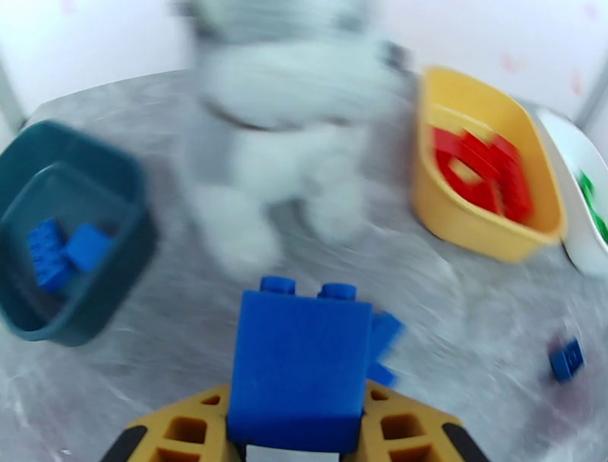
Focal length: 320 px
Query: Need the closer of the plush dog at x=280, y=136 and the teal tray at x=128, y=251 to the camera.
Result: the plush dog
Query: Report the depth value at the yellow tray at x=471, y=228.
Result: 22.7 centimeters
Query: At what distance from the camera does the blue two-stud plastic brick at x=299, y=358 appear?
Result: 7.1 centimeters
Query: Which is the more faraway one, the surface at x=482, y=337 or the surface at x=561, y=243?
Result: the surface at x=561, y=243
Query: How far off is the surface at x=71, y=109 from whoever took this picture?
Result: 35.6 centimeters
Query: what is distance of the surface at x=422, y=39 to the camera
Result: 37.6 centimeters
Query: Estimate how far from the lens the surface at x=392, y=192 is.
Result: 29.3 centimeters
